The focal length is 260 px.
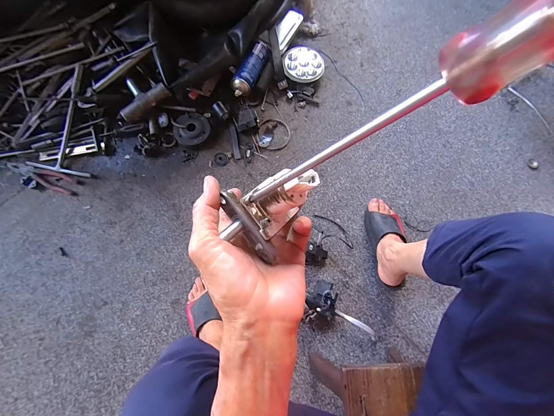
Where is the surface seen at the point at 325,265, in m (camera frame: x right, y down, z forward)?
(0.128, 0.151, 0.689)

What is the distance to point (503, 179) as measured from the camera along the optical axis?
797 mm

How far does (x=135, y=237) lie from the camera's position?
0.693m

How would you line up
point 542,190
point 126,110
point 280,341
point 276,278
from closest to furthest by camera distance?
1. point 280,341
2. point 276,278
3. point 126,110
4. point 542,190

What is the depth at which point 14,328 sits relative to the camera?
2.023 ft

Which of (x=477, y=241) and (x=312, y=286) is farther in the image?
(x=312, y=286)

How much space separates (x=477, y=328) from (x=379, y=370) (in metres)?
0.221

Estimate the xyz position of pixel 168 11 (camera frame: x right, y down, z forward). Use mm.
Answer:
(-317, -575, 761)

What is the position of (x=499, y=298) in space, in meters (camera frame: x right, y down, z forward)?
(0.246, 0.100, 0.287)

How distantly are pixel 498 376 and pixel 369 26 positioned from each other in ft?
3.554

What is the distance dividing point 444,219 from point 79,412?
1.027 m

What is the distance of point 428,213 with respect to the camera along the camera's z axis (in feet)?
2.455

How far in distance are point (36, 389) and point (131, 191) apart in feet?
1.612

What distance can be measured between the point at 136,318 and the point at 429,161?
3.021 ft

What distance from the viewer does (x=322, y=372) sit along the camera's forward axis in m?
0.556

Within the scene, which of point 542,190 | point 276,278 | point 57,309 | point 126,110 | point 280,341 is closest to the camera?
point 280,341

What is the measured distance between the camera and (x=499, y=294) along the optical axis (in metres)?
0.286

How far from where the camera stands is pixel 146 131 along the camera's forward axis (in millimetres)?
745

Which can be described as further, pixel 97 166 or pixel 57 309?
pixel 97 166

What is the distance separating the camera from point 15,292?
0.637 metres

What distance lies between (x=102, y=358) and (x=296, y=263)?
642 millimetres

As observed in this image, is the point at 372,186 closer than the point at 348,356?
No

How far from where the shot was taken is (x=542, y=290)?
25.8cm
